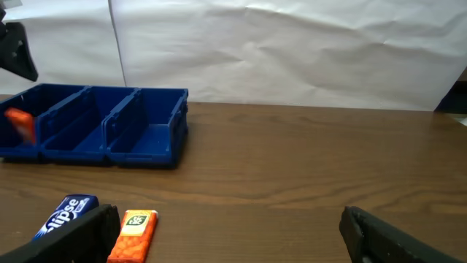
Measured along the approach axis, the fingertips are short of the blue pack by 12 cm.
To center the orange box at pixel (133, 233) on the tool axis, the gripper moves 11 cm to the left and 14 cm down.
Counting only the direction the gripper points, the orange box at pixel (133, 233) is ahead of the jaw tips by 10 cm.
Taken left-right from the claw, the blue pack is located 19 cm to the left.
